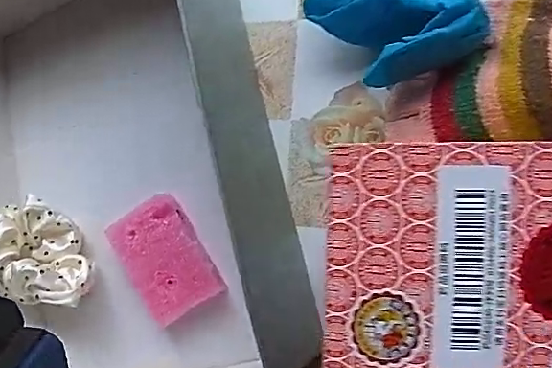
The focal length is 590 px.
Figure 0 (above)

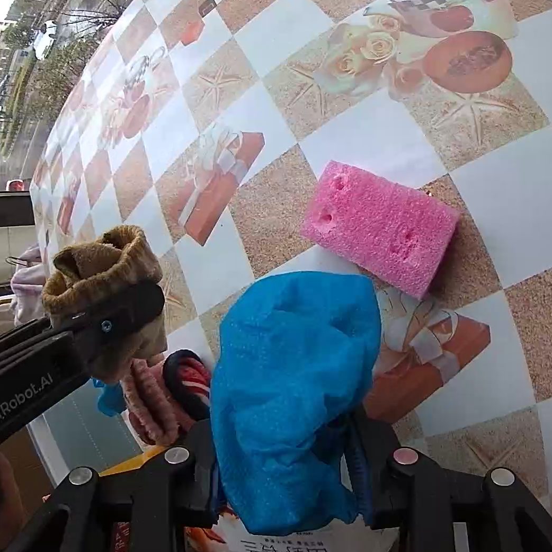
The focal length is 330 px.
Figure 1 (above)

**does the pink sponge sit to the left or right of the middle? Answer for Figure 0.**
left

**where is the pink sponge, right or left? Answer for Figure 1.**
right

